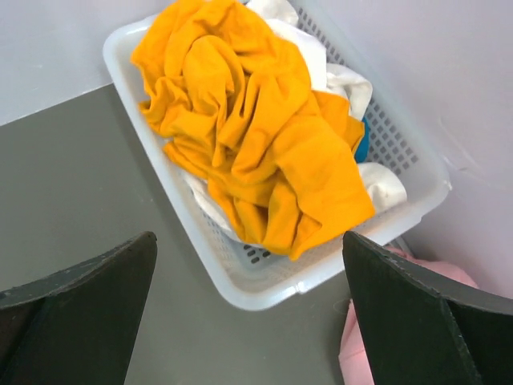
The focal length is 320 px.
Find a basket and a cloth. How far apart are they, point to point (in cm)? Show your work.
Basket: pixel (410, 156), depth ~ 34.5 cm
Cloth: pixel (271, 143), depth ~ 26.2 cm
Gap across the image ~ 15.8 cm
Depth gap = 34.5 - 26.2 = 8.3 cm
Distance = sqrt(gap across the image**2 + depth gap**2) = sqrt(15.8**2 + 8.3**2) = 17.8 cm
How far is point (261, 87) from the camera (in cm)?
25.9
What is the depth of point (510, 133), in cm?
25.3
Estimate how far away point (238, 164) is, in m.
0.268
